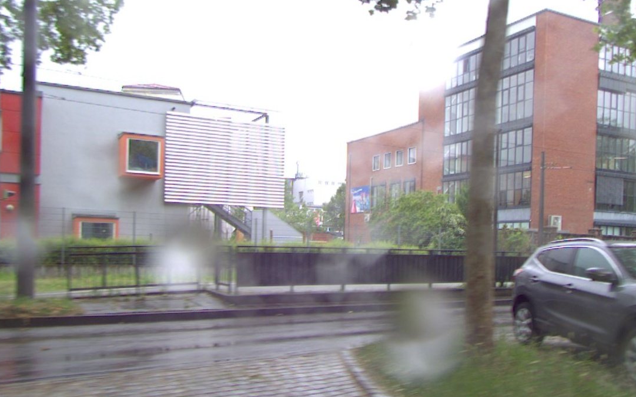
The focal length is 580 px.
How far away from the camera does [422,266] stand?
1543cm

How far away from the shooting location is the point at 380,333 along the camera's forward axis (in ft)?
24.6

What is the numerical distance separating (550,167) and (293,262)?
3418 cm

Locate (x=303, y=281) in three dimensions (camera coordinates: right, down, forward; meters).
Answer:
(-0.35, 1.83, 13.12)

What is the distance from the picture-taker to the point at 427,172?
52384mm

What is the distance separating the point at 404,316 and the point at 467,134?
8.25ft

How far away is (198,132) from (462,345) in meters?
23.2

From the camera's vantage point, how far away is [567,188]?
43.3m

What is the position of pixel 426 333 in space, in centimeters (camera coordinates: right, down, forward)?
(124, 150, 663)

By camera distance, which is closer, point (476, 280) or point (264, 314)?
point (476, 280)

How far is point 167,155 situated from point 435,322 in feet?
70.4

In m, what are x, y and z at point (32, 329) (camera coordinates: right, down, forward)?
(-4.05, 1.78, 7.92)

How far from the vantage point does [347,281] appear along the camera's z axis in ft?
45.3

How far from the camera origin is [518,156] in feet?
142

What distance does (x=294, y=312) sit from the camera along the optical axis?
12798mm

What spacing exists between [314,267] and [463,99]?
7800 mm

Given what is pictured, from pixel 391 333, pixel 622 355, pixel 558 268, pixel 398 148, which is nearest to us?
pixel 622 355

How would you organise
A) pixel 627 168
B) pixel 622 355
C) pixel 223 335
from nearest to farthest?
pixel 622 355 → pixel 223 335 → pixel 627 168

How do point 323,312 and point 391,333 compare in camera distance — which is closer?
point 391,333

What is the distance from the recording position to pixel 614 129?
4595cm

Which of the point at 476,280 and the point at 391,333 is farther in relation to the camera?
the point at 391,333

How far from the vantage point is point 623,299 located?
6417 millimetres

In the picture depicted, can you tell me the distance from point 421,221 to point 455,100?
28909 mm
